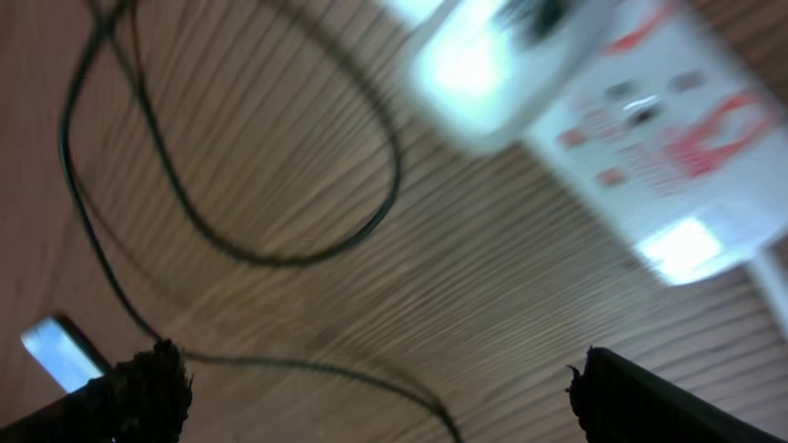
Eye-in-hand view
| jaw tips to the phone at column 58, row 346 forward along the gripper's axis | 20.4 cm. |
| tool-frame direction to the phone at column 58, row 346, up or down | Down. |
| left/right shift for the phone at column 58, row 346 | Left 30.1 cm. |
